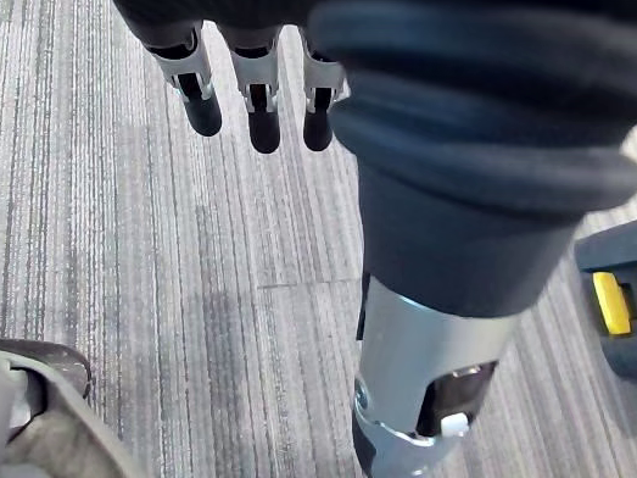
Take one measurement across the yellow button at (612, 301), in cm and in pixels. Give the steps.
Actual size ≈ 10.8 cm
Edge pixels: (604, 272), (621, 333)
Size in the image = √((621 - 604)² + (333 - 272)²) = 63 px
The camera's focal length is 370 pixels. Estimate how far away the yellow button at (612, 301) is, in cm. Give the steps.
Depth = focal length · actual size / size in the image = 370 · 10.8 / 63 = 63.4 cm
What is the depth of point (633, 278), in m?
0.67
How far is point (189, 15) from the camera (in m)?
0.09
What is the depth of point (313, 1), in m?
0.06
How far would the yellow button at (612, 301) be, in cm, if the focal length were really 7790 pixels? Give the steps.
Depth = focal length · actual size / size in the image = 7790 · 10.8 / 63 = 1335.4 cm
